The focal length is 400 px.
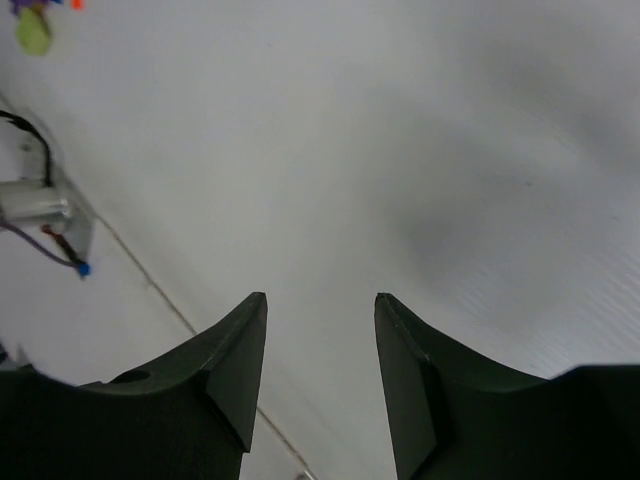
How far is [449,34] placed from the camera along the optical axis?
0.234m

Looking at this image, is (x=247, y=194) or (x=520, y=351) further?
(x=247, y=194)

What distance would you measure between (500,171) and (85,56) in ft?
1.573

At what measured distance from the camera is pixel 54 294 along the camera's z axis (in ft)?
2.183

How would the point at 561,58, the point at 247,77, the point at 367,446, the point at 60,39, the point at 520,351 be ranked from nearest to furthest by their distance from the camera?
1. the point at 561,58
2. the point at 520,351
3. the point at 247,77
4. the point at 367,446
5. the point at 60,39

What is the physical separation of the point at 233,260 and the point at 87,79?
0.297m

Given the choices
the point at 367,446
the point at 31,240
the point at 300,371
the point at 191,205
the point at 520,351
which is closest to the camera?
the point at 520,351

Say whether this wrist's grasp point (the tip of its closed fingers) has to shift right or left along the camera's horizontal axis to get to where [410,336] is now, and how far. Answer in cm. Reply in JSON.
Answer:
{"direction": "right", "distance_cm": 2.4}

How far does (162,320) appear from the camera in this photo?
19.16 inches

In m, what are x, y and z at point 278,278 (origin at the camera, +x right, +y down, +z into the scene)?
(-0.045, 0.031, 0.362)

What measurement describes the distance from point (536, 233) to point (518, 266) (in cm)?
2.3

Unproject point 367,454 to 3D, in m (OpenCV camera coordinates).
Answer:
(0.036, 0.188, 0.351)

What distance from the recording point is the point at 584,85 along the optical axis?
0.203m

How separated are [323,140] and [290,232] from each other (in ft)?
0.278

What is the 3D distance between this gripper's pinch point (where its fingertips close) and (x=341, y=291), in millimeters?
177

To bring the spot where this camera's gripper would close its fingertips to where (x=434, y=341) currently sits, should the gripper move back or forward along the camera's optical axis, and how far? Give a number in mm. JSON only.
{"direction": "back", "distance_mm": 53}

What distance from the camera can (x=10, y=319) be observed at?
2.756ft

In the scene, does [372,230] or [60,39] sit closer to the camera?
[372,230]

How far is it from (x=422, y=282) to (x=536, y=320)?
2.98 inches

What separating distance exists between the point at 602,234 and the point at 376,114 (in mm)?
155

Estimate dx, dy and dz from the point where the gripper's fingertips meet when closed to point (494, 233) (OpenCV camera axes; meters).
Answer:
(0.108, -0.029, 0.097)

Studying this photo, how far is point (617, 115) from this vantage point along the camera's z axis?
0.199 m

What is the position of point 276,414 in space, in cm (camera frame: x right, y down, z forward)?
(-5.3, 17.8, 41.1)

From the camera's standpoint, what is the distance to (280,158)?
1.075 feet

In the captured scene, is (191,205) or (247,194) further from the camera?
(191,205)

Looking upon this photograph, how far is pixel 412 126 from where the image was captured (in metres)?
0.259

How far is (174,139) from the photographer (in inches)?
15.74
